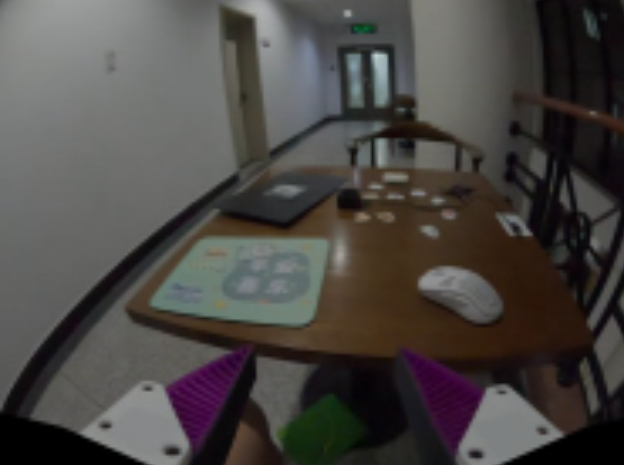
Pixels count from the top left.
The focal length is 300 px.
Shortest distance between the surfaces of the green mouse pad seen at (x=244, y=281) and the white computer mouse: 14 centimetres
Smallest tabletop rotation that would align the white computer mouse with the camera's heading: 40°
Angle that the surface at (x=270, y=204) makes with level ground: 2°
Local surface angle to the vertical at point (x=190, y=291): 89°
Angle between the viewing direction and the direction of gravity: 62°
